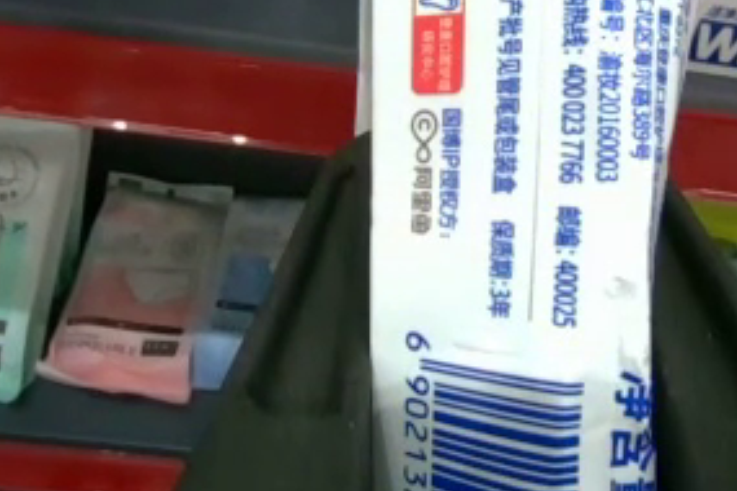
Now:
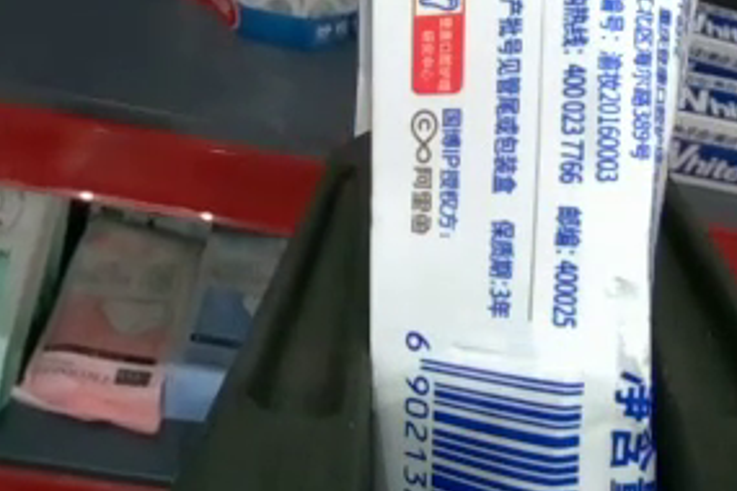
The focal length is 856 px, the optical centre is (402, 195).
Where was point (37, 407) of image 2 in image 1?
[63, 381]
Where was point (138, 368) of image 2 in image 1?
[164, 338]
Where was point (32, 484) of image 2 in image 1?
[63, 462]
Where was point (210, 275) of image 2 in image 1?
[234, 241]
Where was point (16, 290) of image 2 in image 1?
[36, 257]
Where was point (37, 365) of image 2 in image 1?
[61, 339]
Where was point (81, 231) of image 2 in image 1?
[100, 199]
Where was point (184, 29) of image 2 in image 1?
out of view
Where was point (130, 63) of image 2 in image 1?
out of view
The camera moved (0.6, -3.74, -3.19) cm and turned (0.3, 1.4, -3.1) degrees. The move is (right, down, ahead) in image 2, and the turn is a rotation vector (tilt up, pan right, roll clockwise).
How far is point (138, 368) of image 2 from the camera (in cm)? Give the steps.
In image 1: (164, 338)
Lens distortion: small
With the camera's turn undone = (164, 338) rotated by (-0.3, -1.4, 3.1) degrees = (134, 330)
Parallax in y = 330 - 368 = -38 px
Pixels from centre = 330 - 195 = 135 px
Depth = (focal length * move down - pixels from centre * move ahead) / parallax = (856 * (-3.74) - 135 * (-3.19)) / (-38) = (-3201.44 - (-430.65)) / (-38) = -2770.79 / (-38) = 72.9 cm
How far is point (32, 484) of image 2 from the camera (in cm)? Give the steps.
In image 1: (63, 462)
Lens distortion: small
With the camera's turn undone = (63, 462) rotated by (-0.3, -1.4, 3.1) degrees = (24, 450)
Parallax in y = 450 - 484 = -34 px
Pixels from centre = 450 - 195 = 255 px
Depth = (focal length * move down - pixels from centre * move ahead) / parallax = (856 * (-3.74) - 255 * (-3.19)) / (-34) = (-3201.44 - (-813.45)) / (-34) = -2387.99 / (-34) = 70.2 cm
